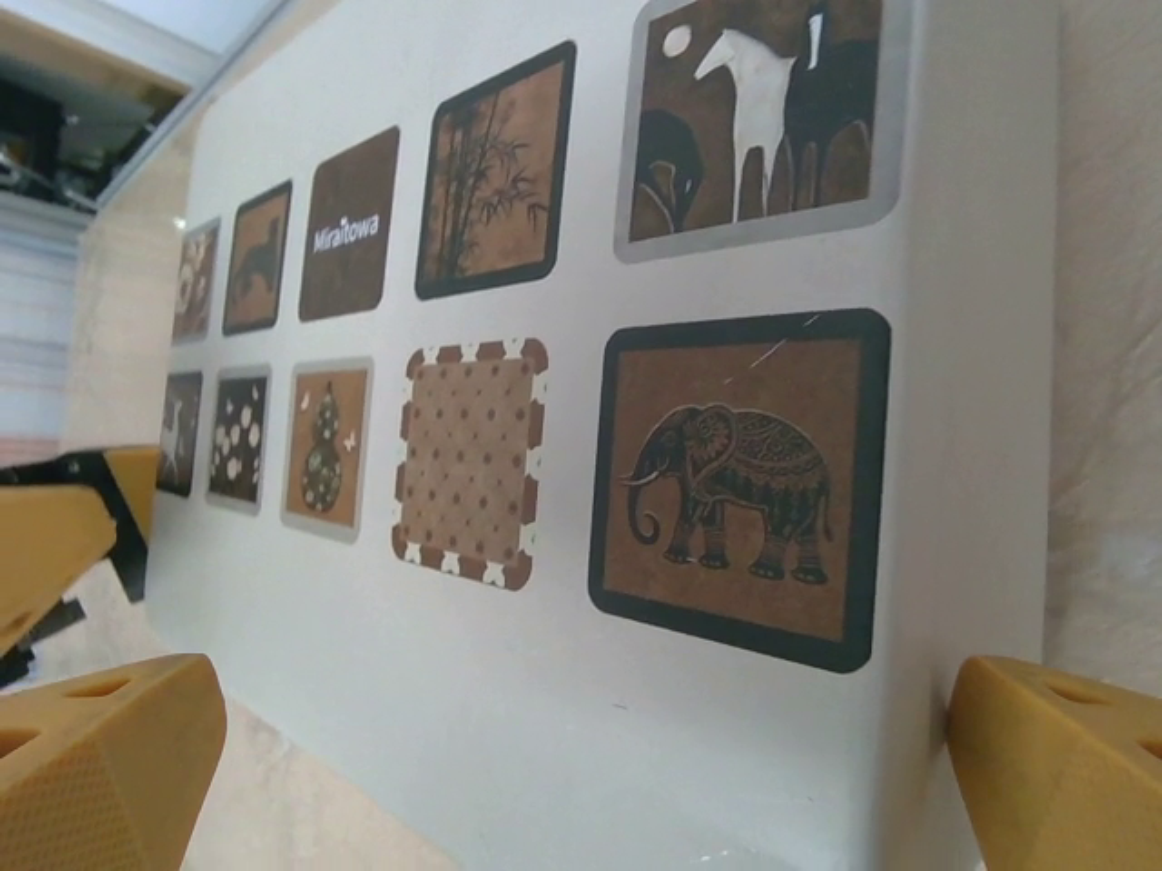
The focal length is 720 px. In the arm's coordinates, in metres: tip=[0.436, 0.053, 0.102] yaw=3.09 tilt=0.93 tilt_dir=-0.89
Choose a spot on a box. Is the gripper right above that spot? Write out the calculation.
Box: pixel (543, 728)
Where the gripper would land: (612, 682)
Gap right in the image ≈ -0.015 m
Gap up in the image ≈ -0.009 m
Image right, in the arm's axes = (cos(yaw), sin(yaw)) = (cos(3.09), sin(3.09)) = (-0.999, 0.052)
Image up, in the arm's axes = (-sin(yaw), cos(yaw)) = (-0.052, -0.999)
Move = gap right × image right + gap up × image up = -0.015 × (-0.999, 0.052) + (-0.009) × (-0.052, -0.999) = (0.015, 0.008) m
Target = tip + move = (0.436, 0.053) + (0.015, 0.008) = (0.451, 0.061) m
Length of the move = √(0.015² + 0.008²) = 0.017 m
Lined up (within 0.02 m)? 0.017 < 0.02, so yes
